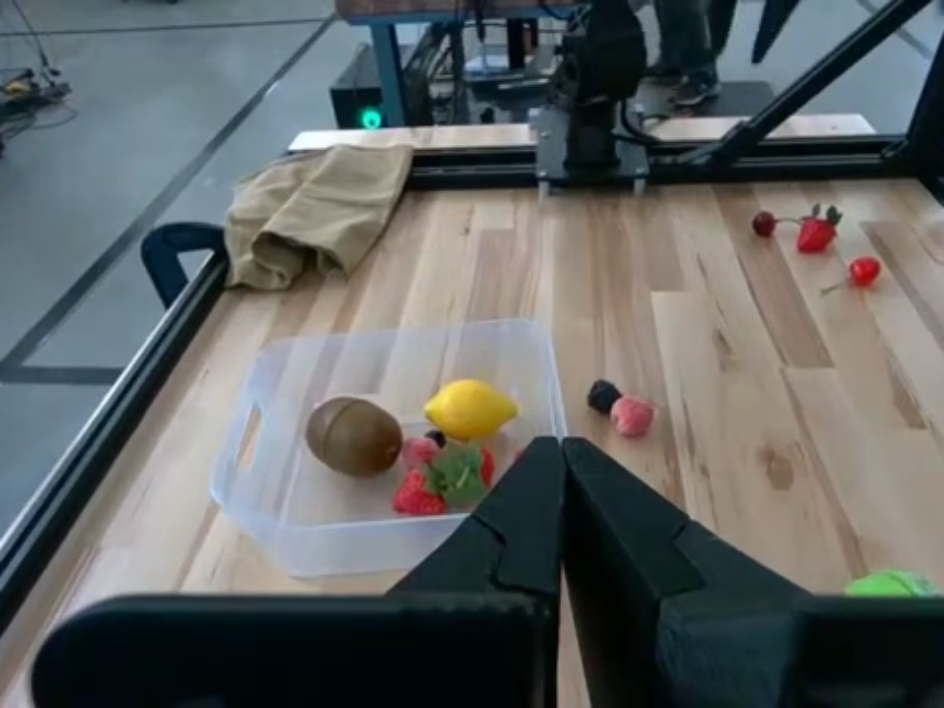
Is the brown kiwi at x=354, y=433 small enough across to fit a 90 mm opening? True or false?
True
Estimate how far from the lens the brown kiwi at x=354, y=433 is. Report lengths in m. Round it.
0.42 m
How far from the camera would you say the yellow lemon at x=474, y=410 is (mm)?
429 mm
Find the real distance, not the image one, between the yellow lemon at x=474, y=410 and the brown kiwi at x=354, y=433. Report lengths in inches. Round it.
3 in
